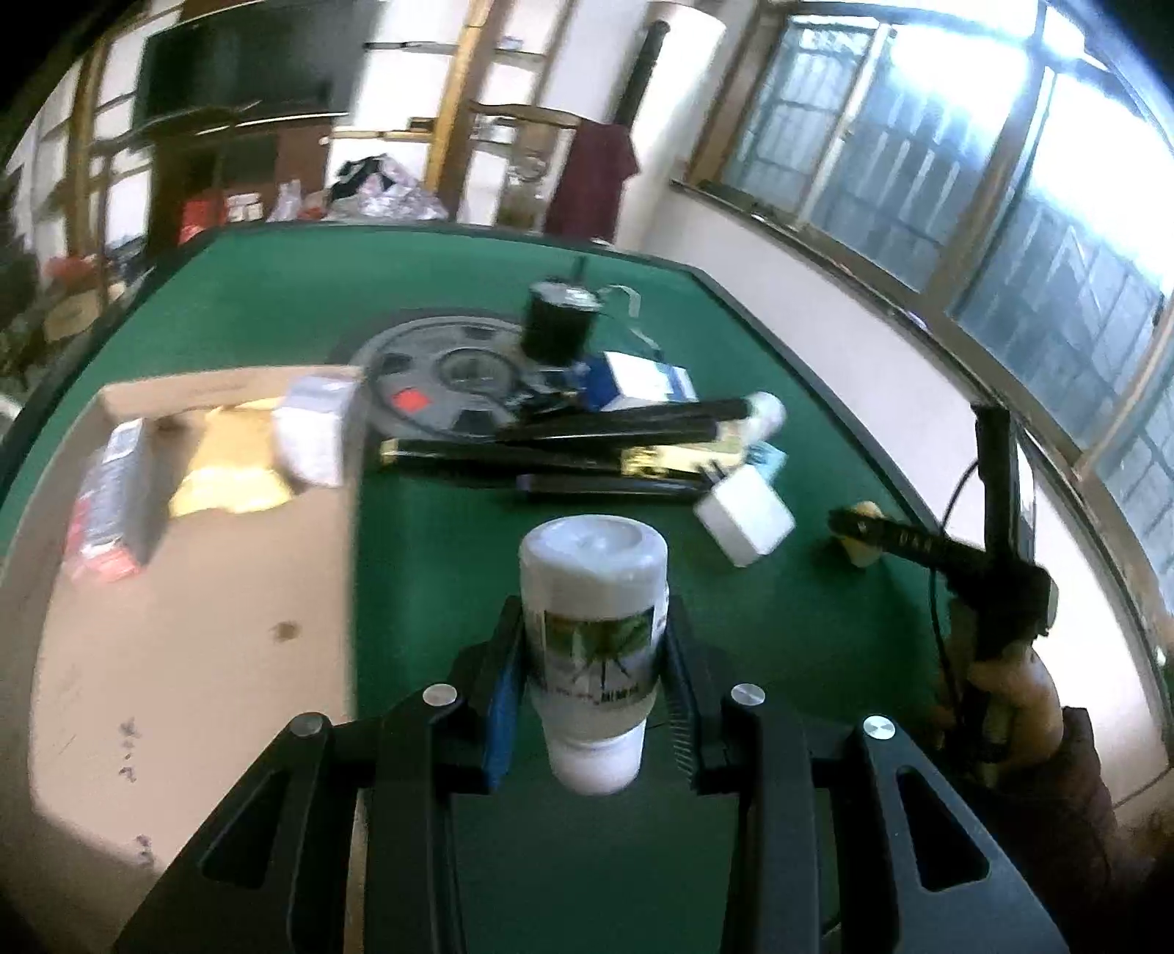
object width the white bottle at (593, 574) - 3 cm.
the cardboard box at (238, 660) z distance from camera - 13 cm.
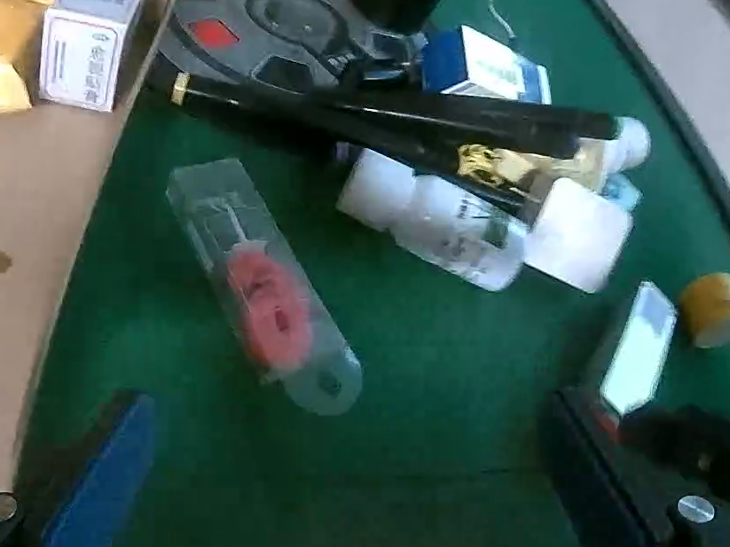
the white bottle at (439, 222) z distance from camera - 21 cm.
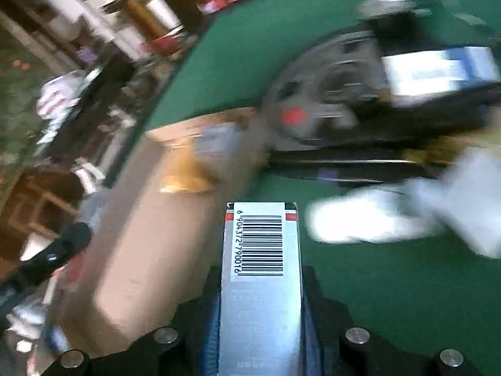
the barcode at (259, 234) z distance from camera - 11 cm.
